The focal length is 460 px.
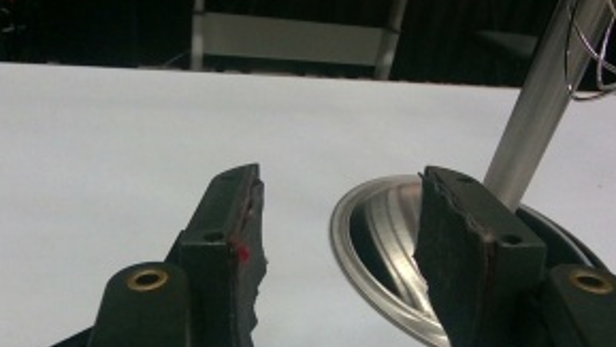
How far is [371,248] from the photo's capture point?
22.3 centimetres

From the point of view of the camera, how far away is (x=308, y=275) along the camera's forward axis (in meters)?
0.206

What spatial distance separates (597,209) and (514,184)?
0.474 feet

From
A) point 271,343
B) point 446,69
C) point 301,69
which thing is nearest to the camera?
point 271,343

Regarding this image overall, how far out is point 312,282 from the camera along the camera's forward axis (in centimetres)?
20.3

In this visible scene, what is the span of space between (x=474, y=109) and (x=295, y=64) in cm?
137.8

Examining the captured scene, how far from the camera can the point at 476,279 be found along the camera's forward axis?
76 mm

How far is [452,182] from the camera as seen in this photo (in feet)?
0.314

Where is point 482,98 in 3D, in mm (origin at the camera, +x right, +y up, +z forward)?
(177, 75, 476)

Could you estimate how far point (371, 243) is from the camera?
22.6 cm

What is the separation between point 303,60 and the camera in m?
1.752

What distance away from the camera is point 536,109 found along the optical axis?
194mm

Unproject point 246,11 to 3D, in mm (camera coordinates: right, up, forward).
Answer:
(-237, 617, 1783)

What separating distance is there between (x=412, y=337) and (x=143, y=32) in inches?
72.95

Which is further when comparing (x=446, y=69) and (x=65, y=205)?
(x=446, y=69)

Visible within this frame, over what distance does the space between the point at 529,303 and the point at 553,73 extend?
0.146 m

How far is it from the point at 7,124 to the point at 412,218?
24.5 centimetres

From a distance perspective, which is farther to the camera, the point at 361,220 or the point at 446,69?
the point at 446,69

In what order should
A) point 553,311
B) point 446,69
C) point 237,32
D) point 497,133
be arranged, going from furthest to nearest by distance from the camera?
point 446,69 > point 237,32 > point 497,133 > point 553,311

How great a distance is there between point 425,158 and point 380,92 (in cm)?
12.8

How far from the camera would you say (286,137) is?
324 millimetres

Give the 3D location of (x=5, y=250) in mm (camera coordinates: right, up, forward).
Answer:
(-126, -32, 187)
